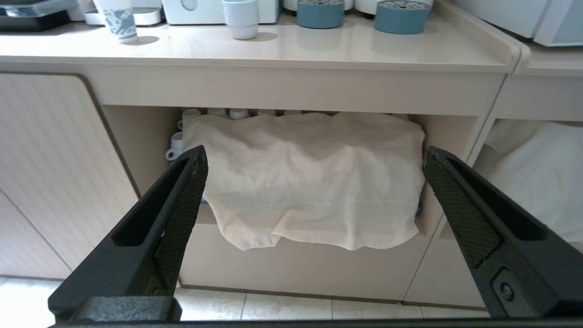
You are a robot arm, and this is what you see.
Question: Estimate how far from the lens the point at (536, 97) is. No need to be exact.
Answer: Around 0.55 m.

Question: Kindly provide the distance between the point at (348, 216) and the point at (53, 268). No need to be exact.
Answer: Around 1.15 m.

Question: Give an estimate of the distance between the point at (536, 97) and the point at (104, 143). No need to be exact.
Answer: Around 0.93 m.

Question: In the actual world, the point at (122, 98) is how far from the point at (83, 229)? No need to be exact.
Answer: Around 0.56 m.

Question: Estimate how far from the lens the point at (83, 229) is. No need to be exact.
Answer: Around 0.95 m.

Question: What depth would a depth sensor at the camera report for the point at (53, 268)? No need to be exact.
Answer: Around 1.14 m.

